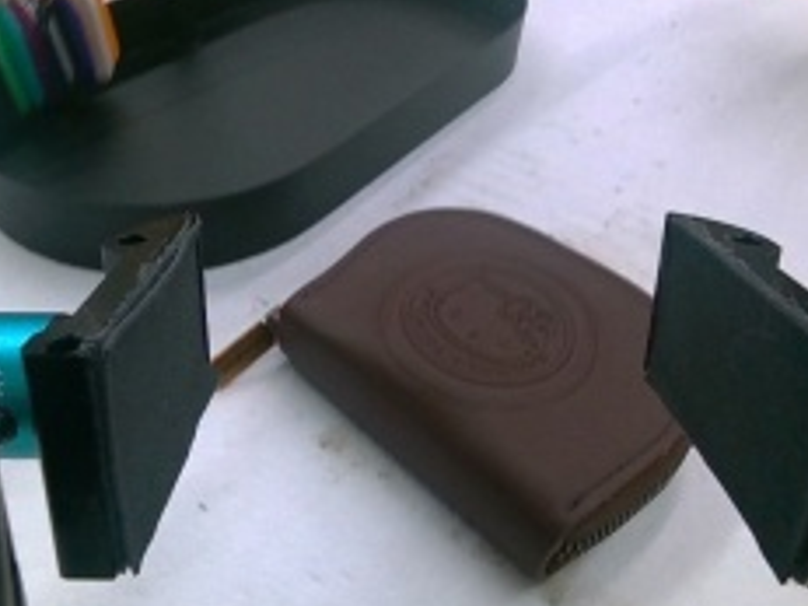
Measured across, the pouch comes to 11 cm.
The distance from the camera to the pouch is 20 cm.
